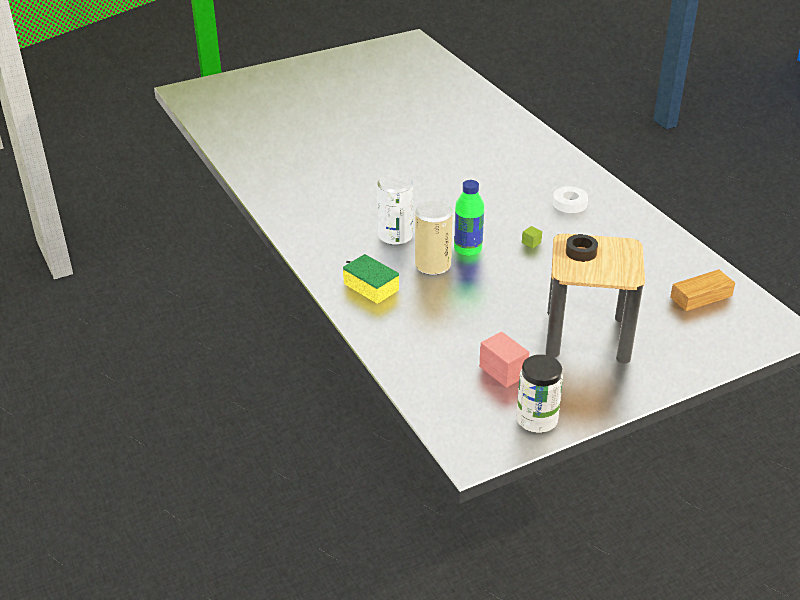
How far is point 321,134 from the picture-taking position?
2352 mm

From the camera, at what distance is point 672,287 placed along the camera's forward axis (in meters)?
1.87

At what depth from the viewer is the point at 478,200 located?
75.92 inches

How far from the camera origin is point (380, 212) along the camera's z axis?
1.98m

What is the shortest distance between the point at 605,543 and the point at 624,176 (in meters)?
1.66

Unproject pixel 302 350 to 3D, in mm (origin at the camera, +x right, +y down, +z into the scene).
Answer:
(-276, 143, 3022)

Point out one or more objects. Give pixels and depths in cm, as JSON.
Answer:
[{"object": "block", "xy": [502, 358], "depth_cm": 167.5}, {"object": "cube", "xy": [532, 237], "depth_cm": 198.8}]

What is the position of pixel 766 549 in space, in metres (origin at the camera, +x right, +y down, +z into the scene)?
(0.844, 0.574, 2.456)

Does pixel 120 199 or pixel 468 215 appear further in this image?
pixel 120 199

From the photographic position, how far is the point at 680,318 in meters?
1.83

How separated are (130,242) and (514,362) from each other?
82.07 inches

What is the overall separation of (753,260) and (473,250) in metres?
1.69

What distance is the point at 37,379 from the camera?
9.613 ft

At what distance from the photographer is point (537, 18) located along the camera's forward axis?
15.943 feet

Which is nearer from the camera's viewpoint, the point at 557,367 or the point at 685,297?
the point at 557,367

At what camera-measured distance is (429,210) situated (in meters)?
1.88

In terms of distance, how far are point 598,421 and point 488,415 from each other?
0.17m

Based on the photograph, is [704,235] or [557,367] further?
[704,235]
